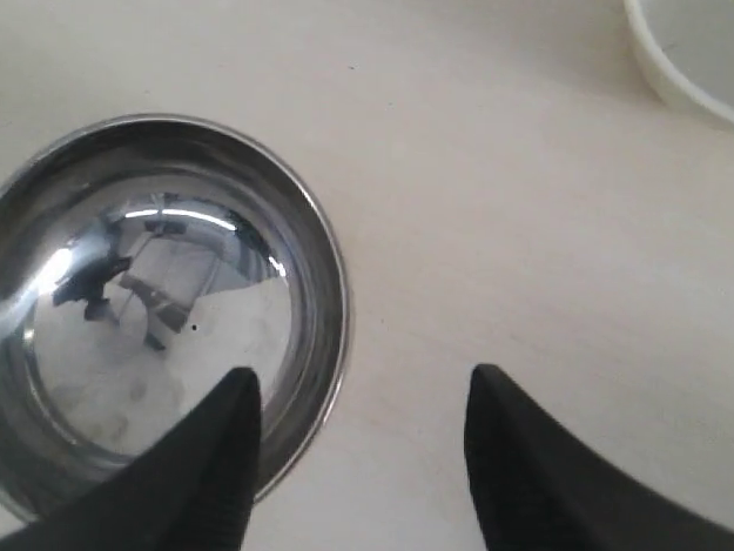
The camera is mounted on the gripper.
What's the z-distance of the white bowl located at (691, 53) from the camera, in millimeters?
239
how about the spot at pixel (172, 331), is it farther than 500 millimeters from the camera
no
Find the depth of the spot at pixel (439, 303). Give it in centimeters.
23.4
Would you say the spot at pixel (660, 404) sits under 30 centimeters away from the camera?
yes
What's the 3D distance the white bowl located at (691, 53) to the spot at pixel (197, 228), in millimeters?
218
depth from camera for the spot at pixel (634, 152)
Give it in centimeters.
23.5
